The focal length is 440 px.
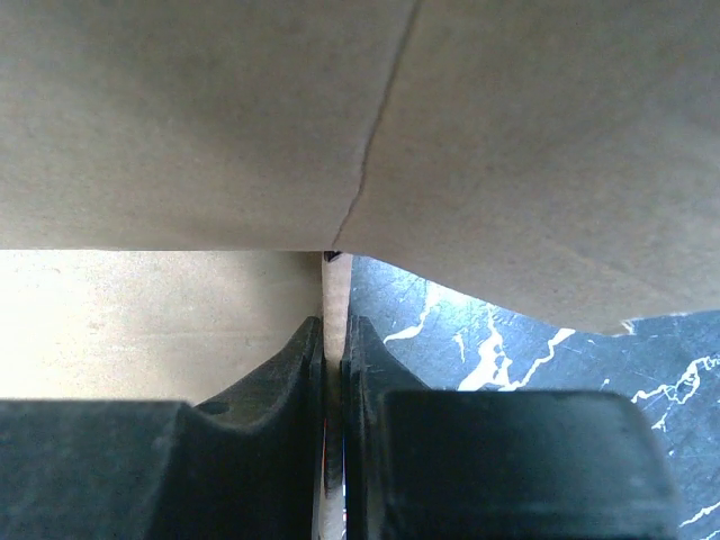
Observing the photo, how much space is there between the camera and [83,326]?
159mm

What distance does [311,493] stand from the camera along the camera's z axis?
0.312ft

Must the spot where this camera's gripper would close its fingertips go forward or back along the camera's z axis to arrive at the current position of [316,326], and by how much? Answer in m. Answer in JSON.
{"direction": "back", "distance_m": 0.019}

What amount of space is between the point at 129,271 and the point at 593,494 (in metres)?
0.160

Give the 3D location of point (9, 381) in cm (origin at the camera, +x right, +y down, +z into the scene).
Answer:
(-12.9, 4.0, 16.0)

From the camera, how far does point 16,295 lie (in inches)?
6.00

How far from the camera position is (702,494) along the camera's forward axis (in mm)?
188

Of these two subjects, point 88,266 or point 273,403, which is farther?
point 88,266

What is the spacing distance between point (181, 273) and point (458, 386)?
113 mm

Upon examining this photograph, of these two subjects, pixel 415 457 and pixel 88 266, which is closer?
pixel 415 457

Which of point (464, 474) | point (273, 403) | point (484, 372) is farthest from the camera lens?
point (484, 372)

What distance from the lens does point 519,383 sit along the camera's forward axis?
176 millimetres

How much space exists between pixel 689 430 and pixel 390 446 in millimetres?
205

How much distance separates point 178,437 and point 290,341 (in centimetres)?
8.2

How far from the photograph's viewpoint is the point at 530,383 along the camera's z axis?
0.578 ft

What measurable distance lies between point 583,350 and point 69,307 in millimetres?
194

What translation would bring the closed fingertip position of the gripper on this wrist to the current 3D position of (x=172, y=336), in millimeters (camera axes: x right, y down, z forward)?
(-61, 6, 13)

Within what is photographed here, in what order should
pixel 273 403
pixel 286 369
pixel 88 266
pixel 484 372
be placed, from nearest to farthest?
1. pixel 273 403
2. pixel 286 369
3. pixel 88 266
4. pixel 484 372

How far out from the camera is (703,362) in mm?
179

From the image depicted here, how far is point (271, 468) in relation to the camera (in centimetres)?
5.6

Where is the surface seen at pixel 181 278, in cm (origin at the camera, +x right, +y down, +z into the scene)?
(-6.4, 0.2, 15.8)

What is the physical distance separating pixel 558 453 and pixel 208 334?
0.489 feet

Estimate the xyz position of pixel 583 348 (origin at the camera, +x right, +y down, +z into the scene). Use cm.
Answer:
(8.9, 3.0, 17.5)

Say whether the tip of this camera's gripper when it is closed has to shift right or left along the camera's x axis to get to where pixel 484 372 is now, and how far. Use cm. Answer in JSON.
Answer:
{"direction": "right", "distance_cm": 5.7}

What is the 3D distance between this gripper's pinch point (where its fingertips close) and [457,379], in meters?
0.058

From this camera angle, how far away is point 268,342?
166 millimetres

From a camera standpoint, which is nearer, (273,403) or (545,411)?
(545,411)
